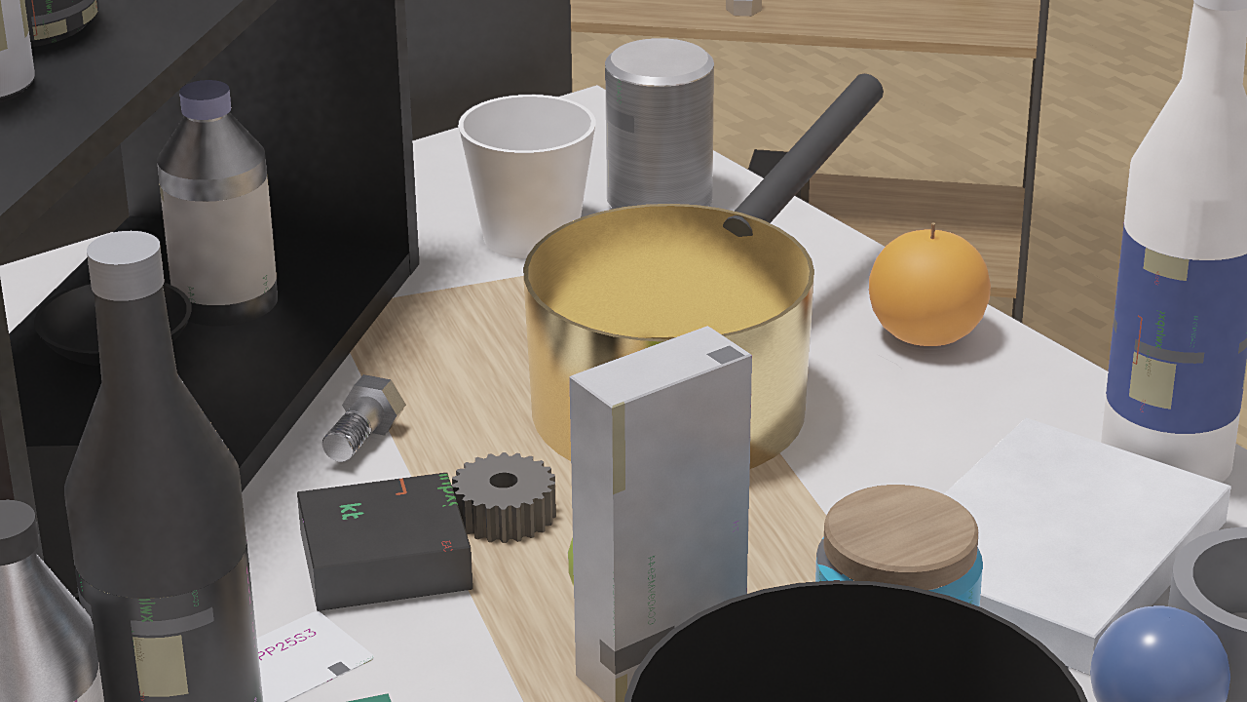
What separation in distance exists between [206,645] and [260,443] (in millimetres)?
349

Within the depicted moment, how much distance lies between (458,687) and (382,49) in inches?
18.78

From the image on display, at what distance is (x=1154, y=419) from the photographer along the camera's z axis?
54.11 inches

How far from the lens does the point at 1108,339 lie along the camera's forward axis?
3.038 m

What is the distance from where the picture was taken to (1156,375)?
1361 mm

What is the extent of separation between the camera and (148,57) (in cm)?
124.7

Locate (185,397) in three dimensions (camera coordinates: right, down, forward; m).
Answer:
(-0.187, 0.020, 1.050)

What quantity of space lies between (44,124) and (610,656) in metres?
0.378

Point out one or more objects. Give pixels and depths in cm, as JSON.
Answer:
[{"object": "box", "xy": [657, 497], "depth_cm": 118.1}]

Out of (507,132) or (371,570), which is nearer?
(371,570)

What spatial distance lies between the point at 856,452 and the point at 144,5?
47.8 cm

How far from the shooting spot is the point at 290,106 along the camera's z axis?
158.9 centimetres

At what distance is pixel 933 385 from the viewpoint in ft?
4.919

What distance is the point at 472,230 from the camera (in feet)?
5.520

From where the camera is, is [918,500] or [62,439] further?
[62,439]

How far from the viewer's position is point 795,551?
4.420 ft

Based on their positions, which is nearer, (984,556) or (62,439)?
(984,556)

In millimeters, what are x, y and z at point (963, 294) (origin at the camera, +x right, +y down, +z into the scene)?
(208, -34, 1501)
